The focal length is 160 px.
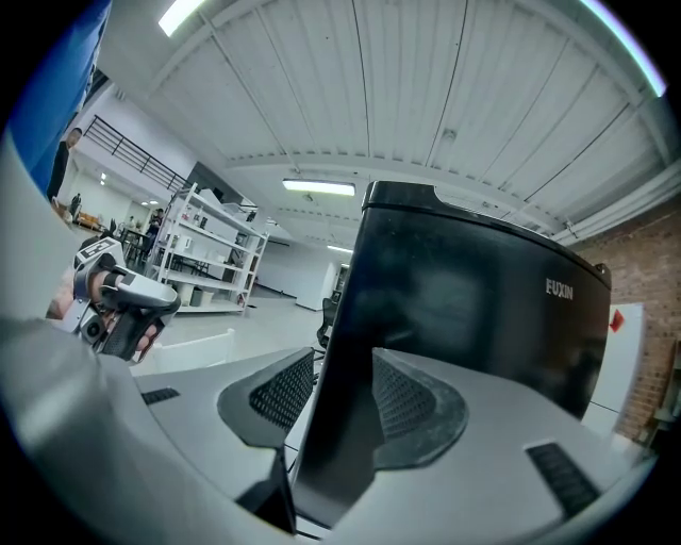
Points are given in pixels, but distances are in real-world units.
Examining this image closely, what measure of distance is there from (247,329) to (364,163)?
3.539m

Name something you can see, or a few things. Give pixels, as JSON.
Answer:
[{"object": "fridge door", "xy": [468, 309]}]

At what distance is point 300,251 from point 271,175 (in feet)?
9.164

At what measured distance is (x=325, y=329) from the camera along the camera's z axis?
7.493ft

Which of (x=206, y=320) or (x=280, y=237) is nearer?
(x=206, y=320)

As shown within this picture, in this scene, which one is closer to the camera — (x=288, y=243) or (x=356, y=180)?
(x=356, y=180)

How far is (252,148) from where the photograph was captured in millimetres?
2055

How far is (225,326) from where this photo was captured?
2664 millimetres

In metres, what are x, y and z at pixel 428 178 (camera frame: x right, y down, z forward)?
(1.068, -1.186, 1.701)

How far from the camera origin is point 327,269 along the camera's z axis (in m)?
5.012

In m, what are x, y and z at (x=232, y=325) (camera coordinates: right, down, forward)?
(-2.246, 1.060, 2.831)

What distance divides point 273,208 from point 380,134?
3573 millimetres

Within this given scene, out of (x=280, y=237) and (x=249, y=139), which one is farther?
(x=280, y=237)

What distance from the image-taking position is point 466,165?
4.636 ft

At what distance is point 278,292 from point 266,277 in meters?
0.721

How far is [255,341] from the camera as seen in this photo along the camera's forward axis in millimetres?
2556

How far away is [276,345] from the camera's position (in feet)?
8.631

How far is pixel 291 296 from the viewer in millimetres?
5296
